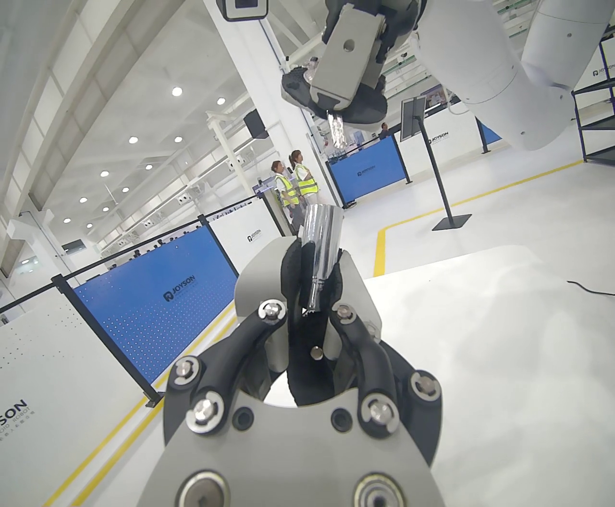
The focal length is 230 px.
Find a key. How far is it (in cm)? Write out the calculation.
Location: (339, 133)
Edges: (334, 113), (341, 148)
Apparent span = √((341 − 334)² + (148 − 113)²) = 36 px
Real span ≈ 1.7 cm
Distance = focal length × real span ÷ apparent span = 230 × 1.7 ÷ 36 = 10.9 cm
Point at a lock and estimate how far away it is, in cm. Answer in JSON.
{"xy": [321, 239], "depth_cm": 11.4}
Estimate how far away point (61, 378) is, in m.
1.436
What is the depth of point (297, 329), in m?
0.106
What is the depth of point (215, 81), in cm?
446.2
